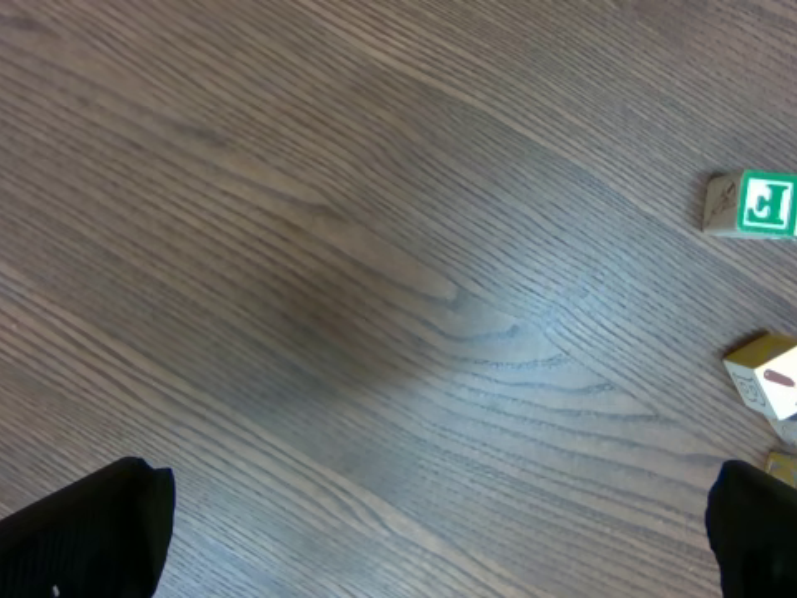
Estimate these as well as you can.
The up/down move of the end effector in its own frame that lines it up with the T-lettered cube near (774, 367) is 7.7 cm down.
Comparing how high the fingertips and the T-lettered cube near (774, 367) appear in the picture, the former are lower.
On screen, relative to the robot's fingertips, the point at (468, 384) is higher.
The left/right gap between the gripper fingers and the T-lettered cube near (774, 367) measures 17.9 cm right.
